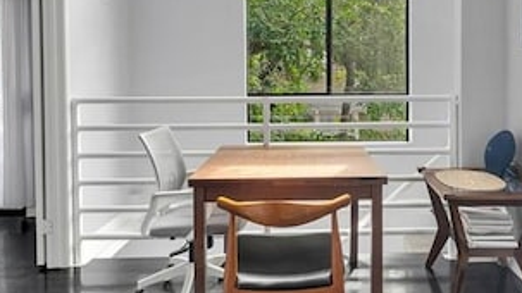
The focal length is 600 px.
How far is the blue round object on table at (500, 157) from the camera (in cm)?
360.7
